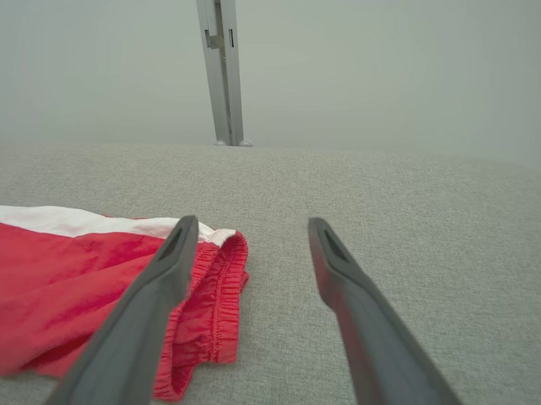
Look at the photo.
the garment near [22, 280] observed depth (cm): 20
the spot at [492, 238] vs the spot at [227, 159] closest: spot at [492, 238]
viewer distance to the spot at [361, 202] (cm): 32
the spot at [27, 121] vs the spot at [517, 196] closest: spot at [517, 196]
